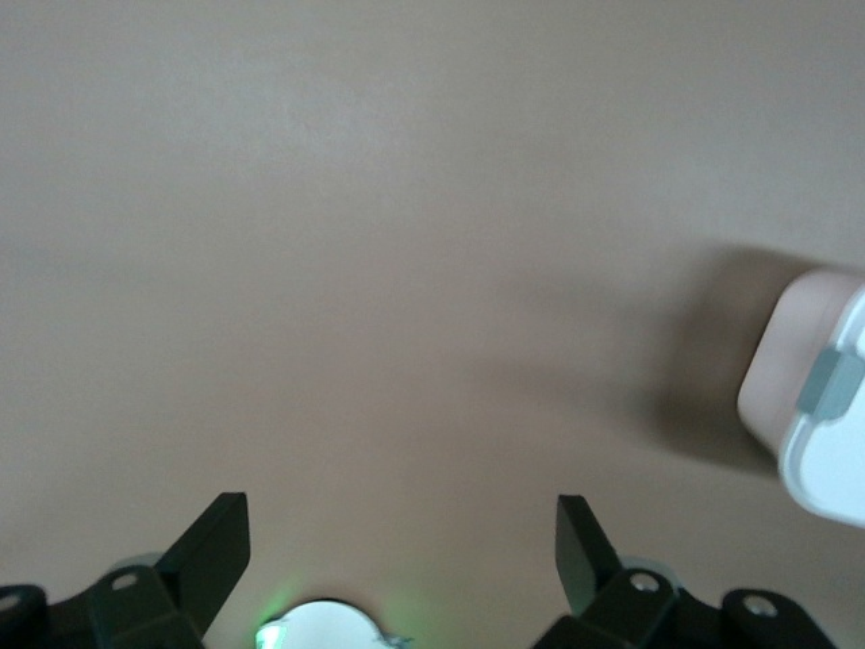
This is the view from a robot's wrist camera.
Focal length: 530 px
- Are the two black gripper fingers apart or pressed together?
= The gripper fingers are apart.
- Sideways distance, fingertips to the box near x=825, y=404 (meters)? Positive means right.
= 0.345
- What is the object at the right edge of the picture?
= It is a pale container with a white lid and a grey clip.
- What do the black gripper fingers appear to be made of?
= Black plastic or coated metal
